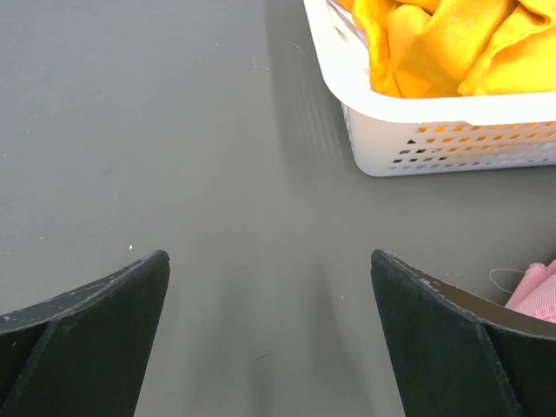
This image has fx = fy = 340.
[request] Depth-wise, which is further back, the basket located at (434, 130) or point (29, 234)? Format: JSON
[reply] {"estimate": "point (29, 234)"}
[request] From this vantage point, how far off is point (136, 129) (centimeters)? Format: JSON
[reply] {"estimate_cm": 30}
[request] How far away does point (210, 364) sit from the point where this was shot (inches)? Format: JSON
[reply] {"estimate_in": 8}
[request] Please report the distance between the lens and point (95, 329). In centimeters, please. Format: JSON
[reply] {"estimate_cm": 9}
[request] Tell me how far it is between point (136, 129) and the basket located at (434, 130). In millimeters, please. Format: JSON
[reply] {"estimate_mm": 240}
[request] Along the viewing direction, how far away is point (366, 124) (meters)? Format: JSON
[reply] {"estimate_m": 0.21}
